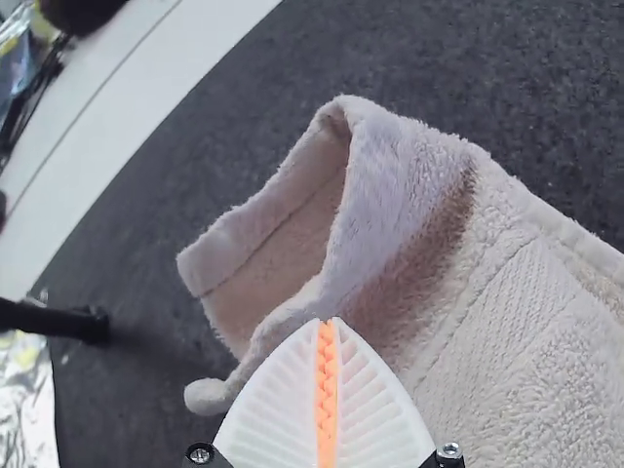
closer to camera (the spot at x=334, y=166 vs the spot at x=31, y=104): the spot at x=334, y=166
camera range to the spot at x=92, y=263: 341 millimeters
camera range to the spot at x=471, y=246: 137 millimeters
